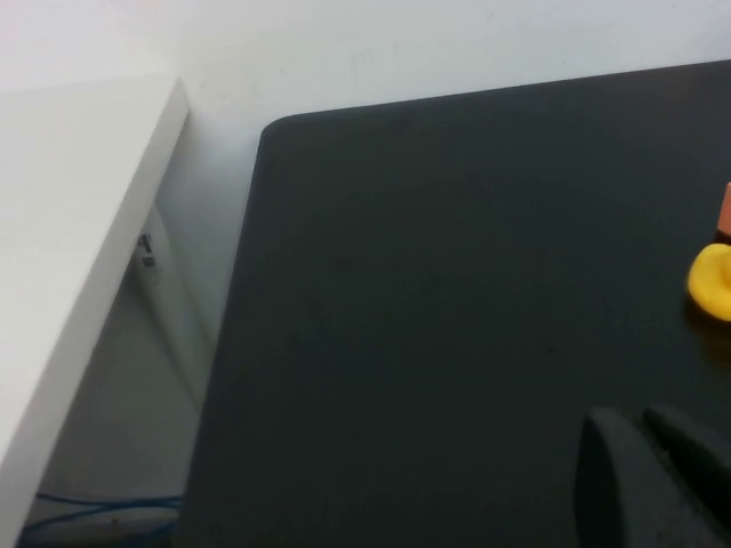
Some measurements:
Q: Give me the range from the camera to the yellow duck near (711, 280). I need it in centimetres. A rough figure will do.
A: about 42 cm
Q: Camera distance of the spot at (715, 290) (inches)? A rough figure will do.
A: about 16 in
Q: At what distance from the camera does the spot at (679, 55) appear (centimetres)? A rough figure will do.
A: about 68 cm
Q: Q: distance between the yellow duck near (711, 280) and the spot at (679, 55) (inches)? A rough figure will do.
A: about 14 in
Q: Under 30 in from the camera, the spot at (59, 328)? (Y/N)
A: Y
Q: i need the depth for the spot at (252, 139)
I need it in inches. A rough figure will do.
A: about 29 in
